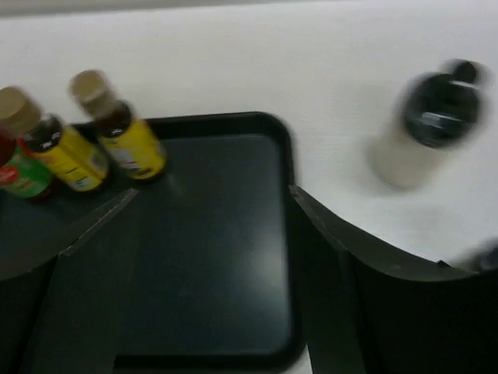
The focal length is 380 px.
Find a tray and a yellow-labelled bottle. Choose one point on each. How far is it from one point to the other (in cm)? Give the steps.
Tray: pixel (211, 299), depth: about 33.6 cm
Yellow-labelled bottle: pixel (74, 159), depth: about 32.5 cm
Gap across the image: about 17.3 cm
Depth gap = 33.6 - 32.5 = 1.1 cm
Straight-line distance = sqrt(gap across the image^2 + depth gap^2) = sqrt(17.3^2 + 1.1^2) = 17.3 cm
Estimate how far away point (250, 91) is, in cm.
42.5
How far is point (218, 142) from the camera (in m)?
0.402
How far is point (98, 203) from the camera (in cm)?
38.8
